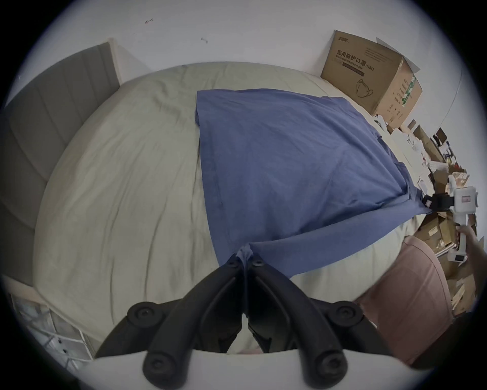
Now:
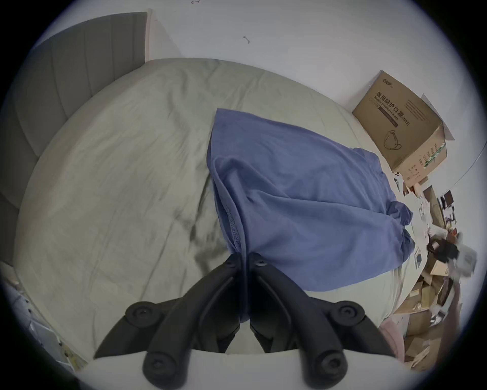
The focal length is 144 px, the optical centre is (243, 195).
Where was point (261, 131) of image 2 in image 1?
[234, 100]
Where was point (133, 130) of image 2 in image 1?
[134, 126]
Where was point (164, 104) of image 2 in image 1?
[153, 104]
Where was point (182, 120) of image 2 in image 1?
[172, 109]
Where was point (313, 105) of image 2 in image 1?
[278, 77]
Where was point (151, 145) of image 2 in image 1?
[152, 128]
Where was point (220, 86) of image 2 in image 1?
[194, 82]
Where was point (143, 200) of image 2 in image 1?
[155, 158]
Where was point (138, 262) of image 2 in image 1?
[156, 199]
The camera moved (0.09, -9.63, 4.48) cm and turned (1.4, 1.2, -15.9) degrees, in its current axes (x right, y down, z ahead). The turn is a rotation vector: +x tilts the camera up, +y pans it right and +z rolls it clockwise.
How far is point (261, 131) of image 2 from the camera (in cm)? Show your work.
Match in image 1: (234, 100)
Lens distortion: too large to triangulate
Depth ≈ 26.3 cm
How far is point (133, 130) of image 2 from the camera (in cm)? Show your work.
Match in image 1: (134, 126)
Lens distortion: too large to triangulate
Depth ≈ 19.8 cm
